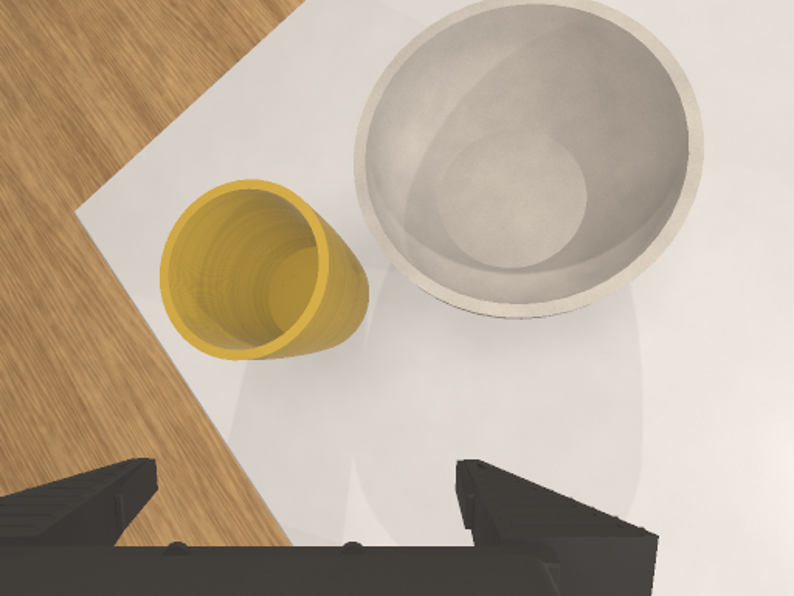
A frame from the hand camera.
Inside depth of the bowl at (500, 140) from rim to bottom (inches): 2.2 in
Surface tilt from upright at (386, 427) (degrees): 90 deg
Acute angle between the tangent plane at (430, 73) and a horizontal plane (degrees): 80 deg
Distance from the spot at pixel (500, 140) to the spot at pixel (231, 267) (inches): 5.8 in
